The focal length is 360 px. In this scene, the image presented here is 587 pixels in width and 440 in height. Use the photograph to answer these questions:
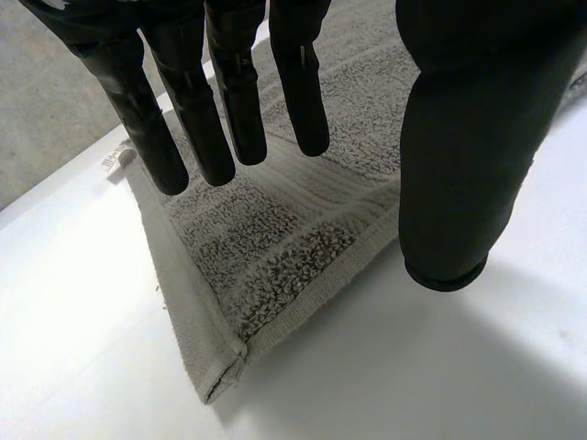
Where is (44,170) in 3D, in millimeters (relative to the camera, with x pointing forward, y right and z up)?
(596, -418, 87)

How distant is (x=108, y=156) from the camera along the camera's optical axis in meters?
0.496

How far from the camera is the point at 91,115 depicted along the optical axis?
59.8 centimetres

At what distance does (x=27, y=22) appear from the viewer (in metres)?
0.519

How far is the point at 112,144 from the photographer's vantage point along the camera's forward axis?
1.800 feet

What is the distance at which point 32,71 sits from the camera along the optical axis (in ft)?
1.777

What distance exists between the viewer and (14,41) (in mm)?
520

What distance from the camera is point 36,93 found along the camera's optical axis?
55.4 cm

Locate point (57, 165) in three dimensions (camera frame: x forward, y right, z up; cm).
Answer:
(60.2, -40.0, 9.7)

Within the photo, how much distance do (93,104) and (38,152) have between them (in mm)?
118

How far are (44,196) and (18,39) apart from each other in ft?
0.771

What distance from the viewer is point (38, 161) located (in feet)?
1.928

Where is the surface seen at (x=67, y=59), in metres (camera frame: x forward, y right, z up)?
(0.555, -0.353, 0.256)

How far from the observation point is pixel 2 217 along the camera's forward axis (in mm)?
543
